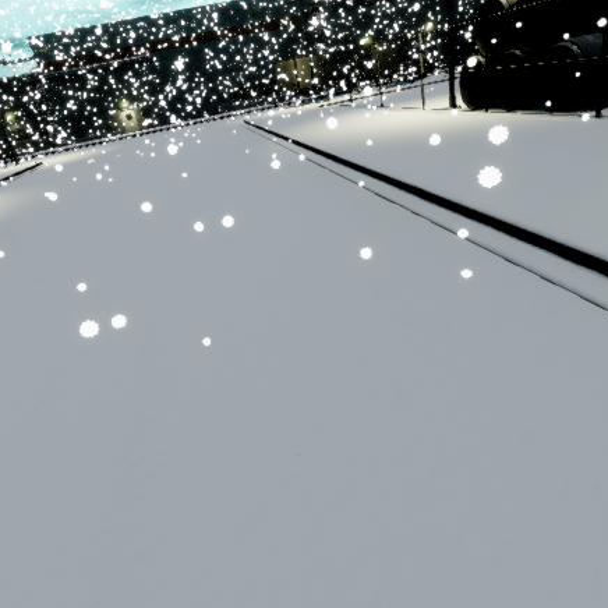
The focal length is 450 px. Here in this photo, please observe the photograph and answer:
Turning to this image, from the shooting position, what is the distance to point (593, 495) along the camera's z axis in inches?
107

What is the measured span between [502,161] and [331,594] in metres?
8.62

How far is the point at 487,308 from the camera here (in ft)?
15.2

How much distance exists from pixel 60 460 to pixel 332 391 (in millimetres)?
2302

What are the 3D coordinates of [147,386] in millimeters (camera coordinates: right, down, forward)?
(-1541, 801, 4335)

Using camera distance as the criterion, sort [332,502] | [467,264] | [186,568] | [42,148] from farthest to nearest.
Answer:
[42,148] → [467,264] → [332,502] → [186,568]

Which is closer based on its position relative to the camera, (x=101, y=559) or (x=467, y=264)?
(x=101, y=559)

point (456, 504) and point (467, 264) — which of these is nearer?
point (456, 504)

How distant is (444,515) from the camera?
2.74m

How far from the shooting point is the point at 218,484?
3.16 meters

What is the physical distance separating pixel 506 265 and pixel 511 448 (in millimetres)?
2923

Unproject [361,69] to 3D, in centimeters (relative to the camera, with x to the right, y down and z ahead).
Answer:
(618, -2547, 4718)

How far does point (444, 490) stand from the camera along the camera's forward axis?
9.47 feet

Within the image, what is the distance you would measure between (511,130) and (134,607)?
12546 millimetres

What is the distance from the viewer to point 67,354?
518 cm

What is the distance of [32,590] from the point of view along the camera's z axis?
105 inches

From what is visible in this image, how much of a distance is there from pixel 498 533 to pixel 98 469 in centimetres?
280

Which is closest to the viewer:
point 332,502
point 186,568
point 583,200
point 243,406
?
point 186,568

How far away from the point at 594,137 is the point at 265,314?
27.4 ft

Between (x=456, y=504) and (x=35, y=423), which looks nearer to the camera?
(x=456, y=504)

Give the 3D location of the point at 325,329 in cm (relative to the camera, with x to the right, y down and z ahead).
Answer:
(22, 26, 476)

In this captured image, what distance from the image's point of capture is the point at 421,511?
279cm

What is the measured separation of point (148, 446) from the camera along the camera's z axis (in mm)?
3592
